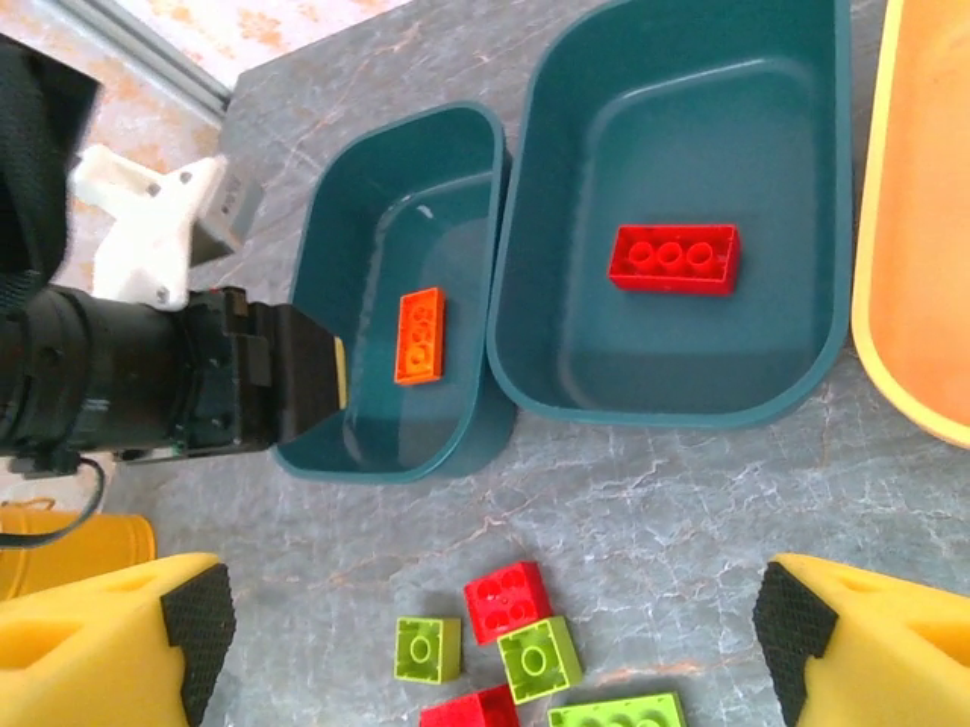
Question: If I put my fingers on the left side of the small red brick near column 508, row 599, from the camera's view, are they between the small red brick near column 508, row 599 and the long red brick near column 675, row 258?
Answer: No

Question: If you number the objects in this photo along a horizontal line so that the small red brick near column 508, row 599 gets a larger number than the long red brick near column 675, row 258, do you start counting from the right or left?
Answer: Right

